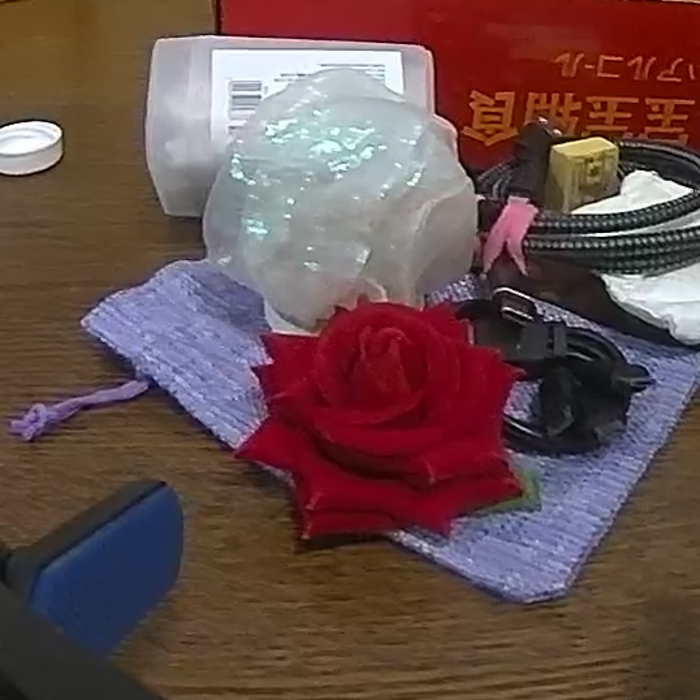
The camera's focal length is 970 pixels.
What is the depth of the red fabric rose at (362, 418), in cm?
21.0
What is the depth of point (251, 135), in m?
0.22
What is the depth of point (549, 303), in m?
0.28
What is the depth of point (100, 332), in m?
0.24
